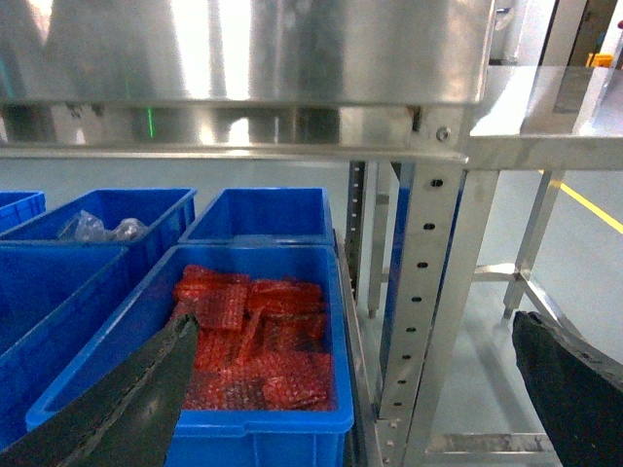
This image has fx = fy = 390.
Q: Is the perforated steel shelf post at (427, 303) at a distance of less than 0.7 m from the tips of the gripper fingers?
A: yes
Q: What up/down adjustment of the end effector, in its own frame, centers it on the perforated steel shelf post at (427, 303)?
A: down 0.231 m
